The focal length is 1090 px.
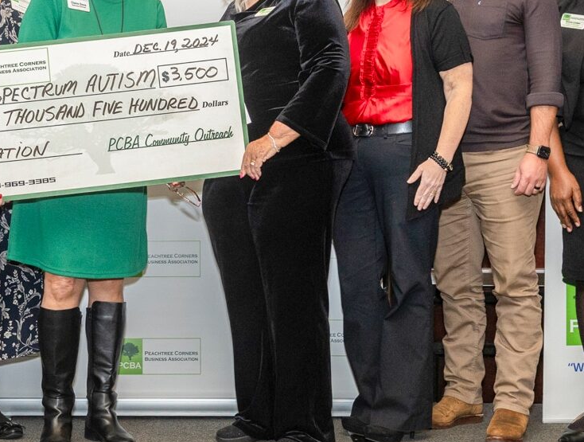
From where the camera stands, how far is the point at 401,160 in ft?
10.2

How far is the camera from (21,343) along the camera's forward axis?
3.21 metres

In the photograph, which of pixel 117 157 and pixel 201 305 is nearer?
pixel 117 157

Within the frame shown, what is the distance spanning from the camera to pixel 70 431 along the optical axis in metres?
3.14

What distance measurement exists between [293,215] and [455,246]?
27.0 inches

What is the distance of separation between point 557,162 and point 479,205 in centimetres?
27

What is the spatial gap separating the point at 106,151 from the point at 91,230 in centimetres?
23

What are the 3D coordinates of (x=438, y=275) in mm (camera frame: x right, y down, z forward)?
(456, 166, 3496)

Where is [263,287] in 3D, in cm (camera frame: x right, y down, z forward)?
(-8, 18, 308)

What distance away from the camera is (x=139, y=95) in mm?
2948

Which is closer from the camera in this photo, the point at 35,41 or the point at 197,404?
the point at 35,41

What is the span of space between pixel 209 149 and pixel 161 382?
102cm

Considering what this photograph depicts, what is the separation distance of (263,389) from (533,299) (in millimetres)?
868

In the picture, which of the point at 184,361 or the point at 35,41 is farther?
the point at 184,361

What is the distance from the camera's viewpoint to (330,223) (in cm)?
310

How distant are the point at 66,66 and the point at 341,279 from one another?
1015mm

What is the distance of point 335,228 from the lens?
10.6 ft

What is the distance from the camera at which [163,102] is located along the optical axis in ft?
9.65

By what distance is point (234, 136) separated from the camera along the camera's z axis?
297 cm

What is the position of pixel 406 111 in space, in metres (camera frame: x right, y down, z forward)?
(0.32, -0.31, 3.12)

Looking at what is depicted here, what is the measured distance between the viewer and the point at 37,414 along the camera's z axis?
3.59m
